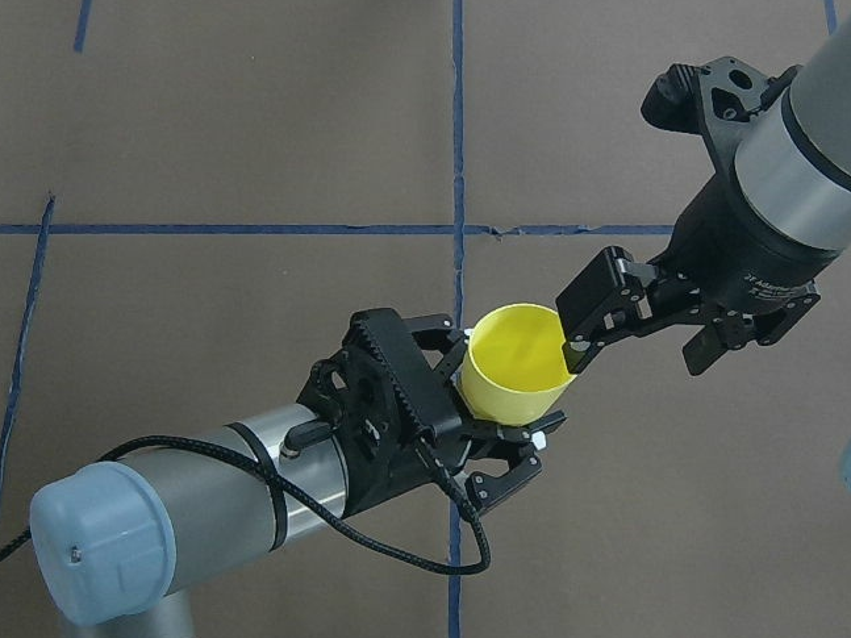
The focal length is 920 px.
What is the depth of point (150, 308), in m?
0.864
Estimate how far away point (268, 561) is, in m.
0.785
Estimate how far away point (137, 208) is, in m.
0.900
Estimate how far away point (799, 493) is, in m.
0.809
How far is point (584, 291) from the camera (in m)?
0.517
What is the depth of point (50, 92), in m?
0.945
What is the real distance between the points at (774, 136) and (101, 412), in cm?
64.2
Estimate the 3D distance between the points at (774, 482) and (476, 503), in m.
0.367
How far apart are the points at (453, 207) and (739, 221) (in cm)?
48.3
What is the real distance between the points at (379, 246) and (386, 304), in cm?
6.3
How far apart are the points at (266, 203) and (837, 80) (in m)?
0.628
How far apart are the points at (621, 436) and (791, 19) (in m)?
0.506
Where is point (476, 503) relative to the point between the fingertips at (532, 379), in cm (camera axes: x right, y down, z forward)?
-3.9, 7.2, -8.9
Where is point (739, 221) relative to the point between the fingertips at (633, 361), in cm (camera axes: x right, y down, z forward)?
2.8, -7.2, -14.8
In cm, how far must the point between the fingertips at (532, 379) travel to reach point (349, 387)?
18.5
